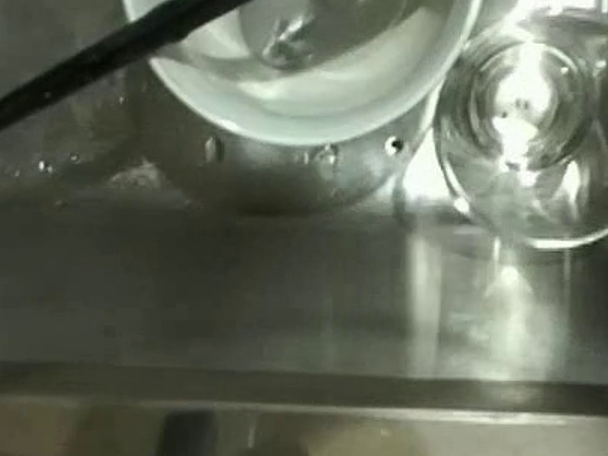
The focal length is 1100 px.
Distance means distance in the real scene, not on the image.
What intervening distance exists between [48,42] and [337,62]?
0.112m

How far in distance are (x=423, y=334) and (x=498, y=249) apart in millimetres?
121

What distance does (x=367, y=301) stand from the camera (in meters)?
0.353

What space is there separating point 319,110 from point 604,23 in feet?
0.314

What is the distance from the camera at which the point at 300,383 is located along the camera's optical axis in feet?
0.896

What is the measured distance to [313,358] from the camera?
296 millimetres

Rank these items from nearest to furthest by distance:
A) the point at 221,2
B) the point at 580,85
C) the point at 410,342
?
1. the point at 410,342
2. the point at 221,2
3. the point at 580,85

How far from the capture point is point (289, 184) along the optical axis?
1.419 feet

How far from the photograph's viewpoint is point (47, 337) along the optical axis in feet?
1.028

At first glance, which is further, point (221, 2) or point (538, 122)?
point (538, 122)

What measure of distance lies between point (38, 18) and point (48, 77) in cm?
9.5

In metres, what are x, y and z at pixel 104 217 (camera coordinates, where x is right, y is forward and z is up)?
(-0.078, 0.434, 0.004)

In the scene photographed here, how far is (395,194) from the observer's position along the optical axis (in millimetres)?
433

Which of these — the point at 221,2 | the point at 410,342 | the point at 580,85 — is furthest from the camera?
the point at 580,85

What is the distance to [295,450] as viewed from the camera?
10.38 inches

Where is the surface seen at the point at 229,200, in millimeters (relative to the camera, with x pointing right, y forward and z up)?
(-29, 432, 10)

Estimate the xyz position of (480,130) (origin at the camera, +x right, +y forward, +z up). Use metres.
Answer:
(0.067, 0.426, 0.037)

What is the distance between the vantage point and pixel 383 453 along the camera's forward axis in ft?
0.862

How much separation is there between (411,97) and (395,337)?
80 millimetres

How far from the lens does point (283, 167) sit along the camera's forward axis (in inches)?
17.04

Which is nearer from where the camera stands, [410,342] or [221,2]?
[410,342]

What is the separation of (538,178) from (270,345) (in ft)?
0.511
